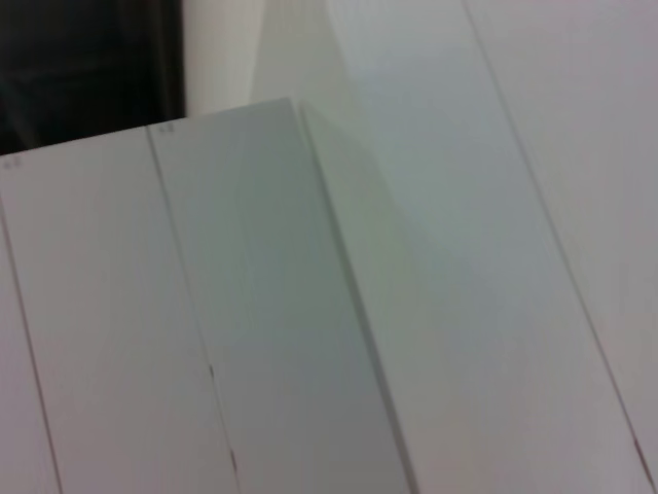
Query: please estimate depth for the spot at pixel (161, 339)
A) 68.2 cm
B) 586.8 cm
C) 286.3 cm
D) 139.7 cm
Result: D
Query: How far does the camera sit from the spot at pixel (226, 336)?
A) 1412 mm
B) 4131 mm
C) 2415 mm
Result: A
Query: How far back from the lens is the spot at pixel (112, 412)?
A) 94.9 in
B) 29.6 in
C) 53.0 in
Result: C
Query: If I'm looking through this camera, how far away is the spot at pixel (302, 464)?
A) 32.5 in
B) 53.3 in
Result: B
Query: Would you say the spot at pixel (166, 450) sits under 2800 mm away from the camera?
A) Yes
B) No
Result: A
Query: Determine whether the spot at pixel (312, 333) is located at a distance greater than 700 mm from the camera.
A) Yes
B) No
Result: A
